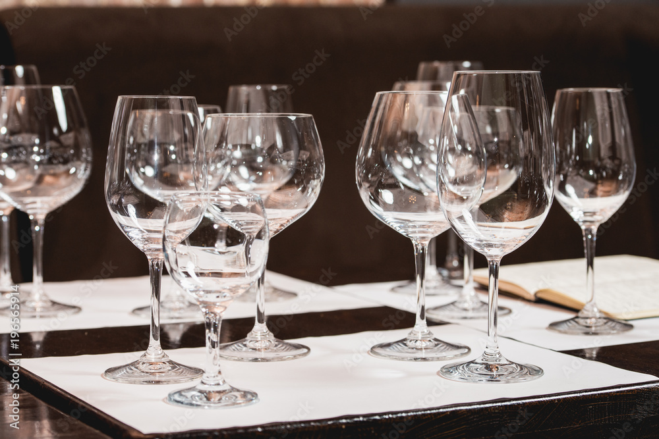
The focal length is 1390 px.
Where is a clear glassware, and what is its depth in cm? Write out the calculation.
Location: (498, 195)
Opposite edges: (487, 382), (503, 74)
Apparent size = √((503 − 487)² + (382 − 74)²) = 308 px
Real size ≈ 22.3 cm
Distance = focal length × real size / apparent size = 1390 × 22.3 / 308 = 100.6 cm
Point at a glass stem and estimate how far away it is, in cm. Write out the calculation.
Location: (155, 310)
Opposite edges: (153, 361), (156, 257)
Apparent size = √((156 − 153)² + (361 − 257)²) = 104 px
Real size ≈ 7.7 cm
Distance = focal length × real size / apparent size = 1390 × 7.7 / 104 = 102.9 cm
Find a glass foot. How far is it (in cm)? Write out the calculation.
Location: (491, 370)
Opposite edges: (438, 372), (544, 372)
Apparent size = 544 − 438 = 106 px
Real size ≈ 7.7 cm
Distance = focal length × real size / apparent size = 1390 × 7.7 / 106 = 101.0 cm
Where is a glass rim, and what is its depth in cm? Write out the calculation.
Location: (260, 115)
Opposite edges: (206, 116), (312, 115)
Apparent size = √((312 − 206)² + (116 − 115)²) = 106 px
Real size ≈ 8.3 cm
Distance = focal length × real size / apparent size = 1390 × 8.3 / 106 = 108.8 cm
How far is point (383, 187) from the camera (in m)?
1.101
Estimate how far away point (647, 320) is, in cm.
124.9
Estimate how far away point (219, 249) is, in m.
0.915
